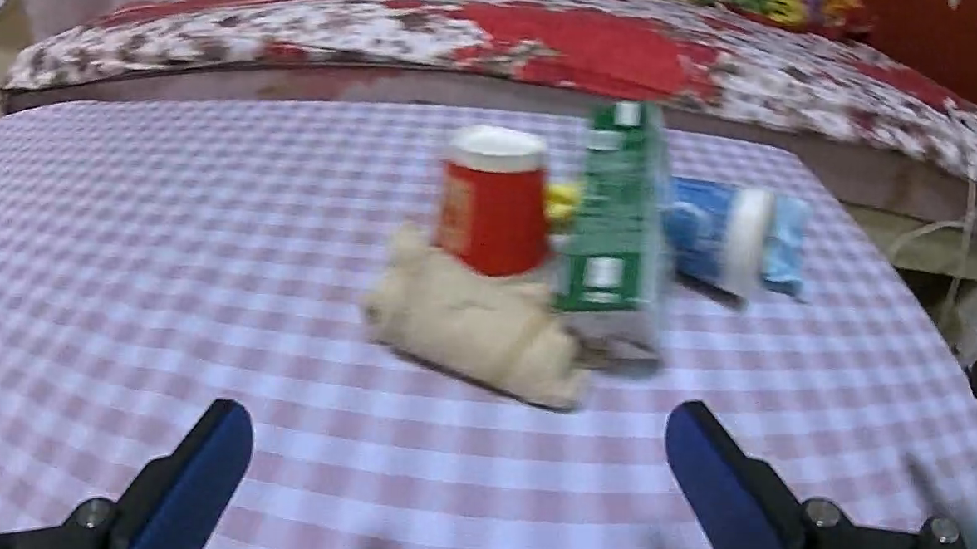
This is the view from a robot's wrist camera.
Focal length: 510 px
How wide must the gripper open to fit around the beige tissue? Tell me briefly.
My estimate is 4.8 cm.

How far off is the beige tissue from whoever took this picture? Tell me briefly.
The beige tissue sits about 22.1 cm away.

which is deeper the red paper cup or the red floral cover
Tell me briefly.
The red floral cover, it's more distant.

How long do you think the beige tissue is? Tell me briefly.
Around 9.7 cm long.

